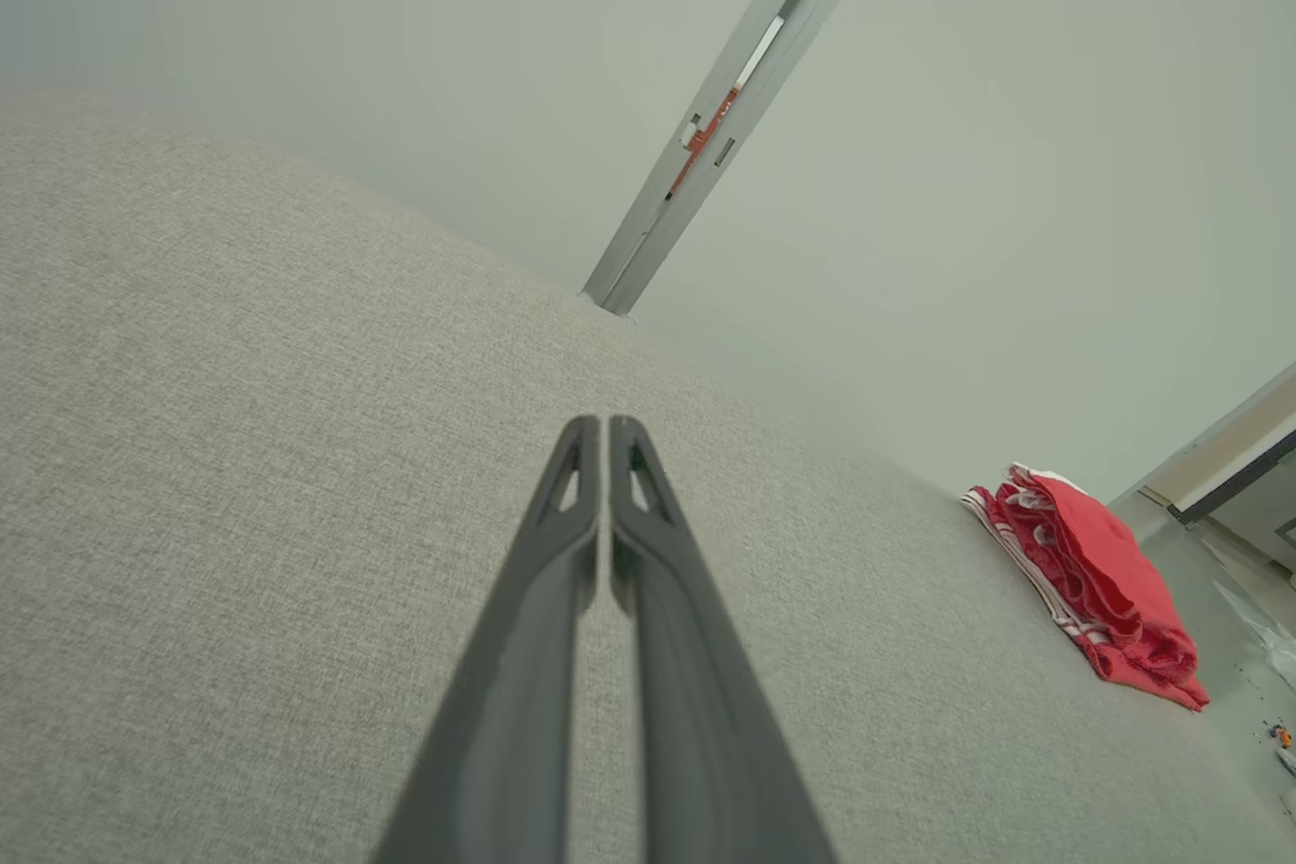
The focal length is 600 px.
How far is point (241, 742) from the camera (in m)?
0.161
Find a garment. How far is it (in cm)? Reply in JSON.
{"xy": [1095, 583], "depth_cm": 44.8}
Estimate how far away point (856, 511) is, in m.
0.421
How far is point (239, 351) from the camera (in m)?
0.254
